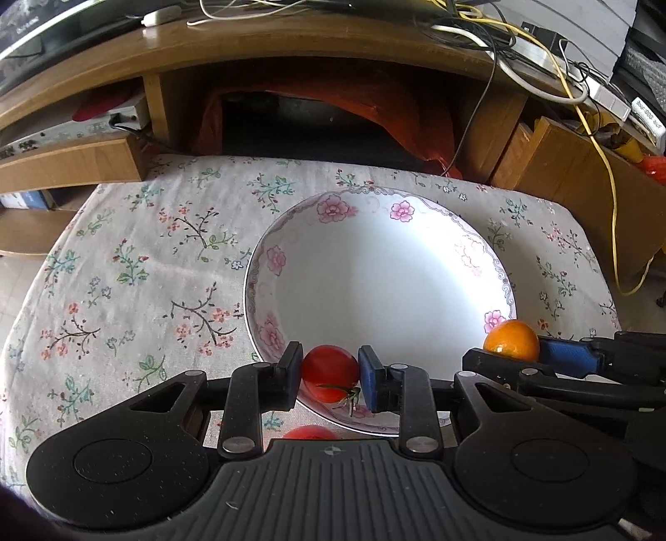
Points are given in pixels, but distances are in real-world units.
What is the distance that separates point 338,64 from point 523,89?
0.764 ft

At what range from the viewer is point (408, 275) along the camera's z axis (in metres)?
0.233

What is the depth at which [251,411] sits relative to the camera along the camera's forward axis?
76mm

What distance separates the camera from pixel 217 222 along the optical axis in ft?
0.841

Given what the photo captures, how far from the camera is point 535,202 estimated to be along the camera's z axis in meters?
0.303

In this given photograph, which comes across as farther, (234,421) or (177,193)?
(177,193)

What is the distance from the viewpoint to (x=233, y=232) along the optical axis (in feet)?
0.829

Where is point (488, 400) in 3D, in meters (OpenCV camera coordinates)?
(0.048, 0.036, 0.082)

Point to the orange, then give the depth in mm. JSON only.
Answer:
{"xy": [511, 339], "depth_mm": 136}

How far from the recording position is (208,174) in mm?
293

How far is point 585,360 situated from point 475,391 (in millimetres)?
91

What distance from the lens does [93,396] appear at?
0.517 ft

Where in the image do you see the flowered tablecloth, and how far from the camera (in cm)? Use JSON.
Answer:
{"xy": [125, 271], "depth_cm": 21.7}

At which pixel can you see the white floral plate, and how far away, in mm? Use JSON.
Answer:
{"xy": [267, 258], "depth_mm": 205}

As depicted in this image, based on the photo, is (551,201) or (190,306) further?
(551,201)

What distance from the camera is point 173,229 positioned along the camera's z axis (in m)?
0.247

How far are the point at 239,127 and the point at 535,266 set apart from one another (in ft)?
1.205

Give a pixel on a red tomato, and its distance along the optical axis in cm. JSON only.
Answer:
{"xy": [329, 371], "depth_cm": 14.3}

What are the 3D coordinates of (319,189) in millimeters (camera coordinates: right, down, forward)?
(-12, -89, 291)

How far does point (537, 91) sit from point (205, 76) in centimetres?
38.2

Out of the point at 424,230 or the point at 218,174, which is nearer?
the point at 424,230
